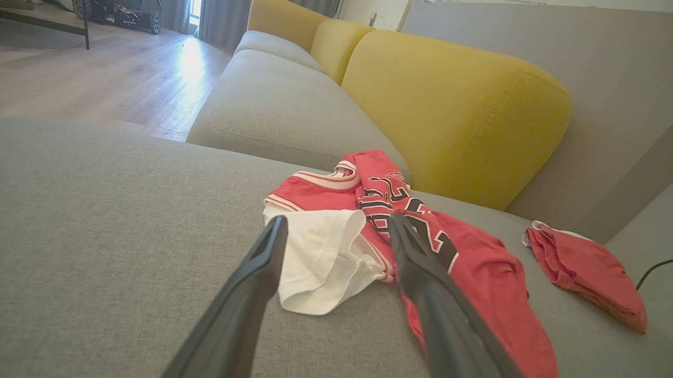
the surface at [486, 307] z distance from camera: 23 cm
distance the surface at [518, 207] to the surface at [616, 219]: 24 cm
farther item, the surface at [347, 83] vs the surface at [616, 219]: the surface at [347, 83]
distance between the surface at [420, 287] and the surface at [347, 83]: 152 cm
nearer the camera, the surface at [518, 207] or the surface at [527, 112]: the surface at [527, 112]
